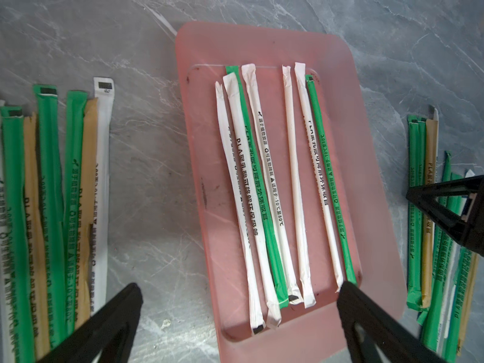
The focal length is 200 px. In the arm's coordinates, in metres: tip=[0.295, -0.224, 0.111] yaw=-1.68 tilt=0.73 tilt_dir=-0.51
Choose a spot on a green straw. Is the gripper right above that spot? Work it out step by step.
Green straw: at (347, 265)
Where the gripper would land: (208, 259)
Gap right in the picture ≈ 0.152 m
Gap up in the picture ≈ -0.014 m
Picture right, in the arm's axes = (cos(yaw), sin(yaw)) = (cos(-1.68), sin(-1.68)) = (-0.109, -0.994)
Picture up, in the arm's axes = (-sin(yaw), cos(yaw)) = (0.994, -0.109)
Move = gap right × picture right + gap up × picture up = 0.152 × (-0.109, -0.994) + (-0.014) × (0.994, -0.109) = (-0.030, -0.150) m
Goal = tip + move = (0.295, -0.224) + (-0.030, -0.150) = (0.265, -0.374) m
Distance to move = √((-0.030)² + (-0.150)²) = 0.153 m
Lined up (within 0.02 m)? 0.153 ≥ 0.02, so no
